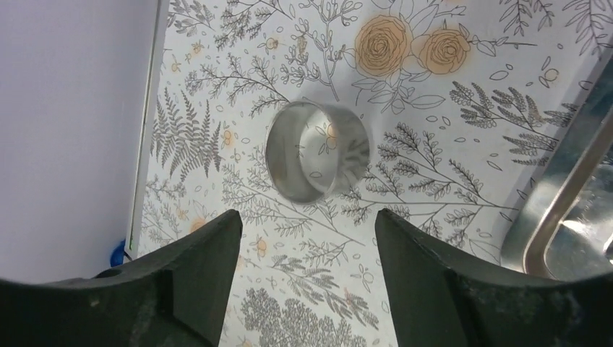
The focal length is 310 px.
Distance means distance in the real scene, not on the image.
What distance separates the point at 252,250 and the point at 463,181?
19.8 cm

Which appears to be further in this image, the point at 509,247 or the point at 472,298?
the point at 509,247

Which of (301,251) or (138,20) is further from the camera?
(138,20)

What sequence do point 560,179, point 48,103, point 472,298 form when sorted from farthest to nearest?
point 48,103, point 560,179, point 472,298

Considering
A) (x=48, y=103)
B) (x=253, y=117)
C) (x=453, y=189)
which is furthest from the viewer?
(x=48, y=103)

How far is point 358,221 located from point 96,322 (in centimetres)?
19.5

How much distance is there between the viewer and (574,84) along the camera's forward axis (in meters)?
0.157

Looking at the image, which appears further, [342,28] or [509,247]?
[342,28]

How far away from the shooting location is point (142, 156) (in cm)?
41.8

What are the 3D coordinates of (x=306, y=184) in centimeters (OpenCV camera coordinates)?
(-0.2, 0.6, 24.9)

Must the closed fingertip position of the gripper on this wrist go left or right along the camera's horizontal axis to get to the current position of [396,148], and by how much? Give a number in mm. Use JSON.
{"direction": "right", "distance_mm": 60}

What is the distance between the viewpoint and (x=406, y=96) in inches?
8.01

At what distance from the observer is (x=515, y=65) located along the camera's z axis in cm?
16.9

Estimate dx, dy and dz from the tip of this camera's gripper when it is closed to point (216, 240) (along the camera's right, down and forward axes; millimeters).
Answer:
(-32, 4, -38)

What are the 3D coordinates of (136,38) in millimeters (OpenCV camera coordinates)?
(-225, -180, 403)

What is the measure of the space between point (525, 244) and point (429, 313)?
126 mm

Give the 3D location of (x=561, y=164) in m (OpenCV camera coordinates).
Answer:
(0.131, -0.007, 0.161)

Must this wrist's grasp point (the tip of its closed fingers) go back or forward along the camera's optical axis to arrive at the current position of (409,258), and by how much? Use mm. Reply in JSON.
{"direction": "back", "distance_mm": 49}

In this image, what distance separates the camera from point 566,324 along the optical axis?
0.043m

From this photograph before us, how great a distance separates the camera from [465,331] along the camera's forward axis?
2.52 inches

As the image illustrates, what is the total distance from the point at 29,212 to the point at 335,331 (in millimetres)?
416

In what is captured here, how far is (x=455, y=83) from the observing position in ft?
0.613

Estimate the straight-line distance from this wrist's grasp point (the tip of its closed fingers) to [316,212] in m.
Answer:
0.106

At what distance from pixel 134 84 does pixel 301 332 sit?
1.267ft

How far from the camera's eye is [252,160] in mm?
286

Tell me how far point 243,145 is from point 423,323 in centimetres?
23.3

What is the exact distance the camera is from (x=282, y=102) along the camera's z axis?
0.260 m
